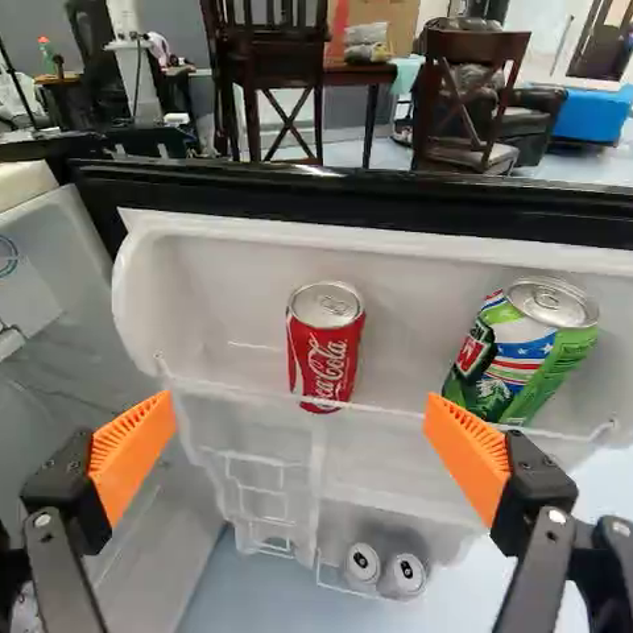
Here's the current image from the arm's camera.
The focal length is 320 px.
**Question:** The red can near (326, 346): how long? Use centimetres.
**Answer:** 9.1 cm

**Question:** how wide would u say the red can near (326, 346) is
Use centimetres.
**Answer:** 5.2 cm

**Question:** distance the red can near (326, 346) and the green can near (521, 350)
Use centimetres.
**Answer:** 11.9 cm

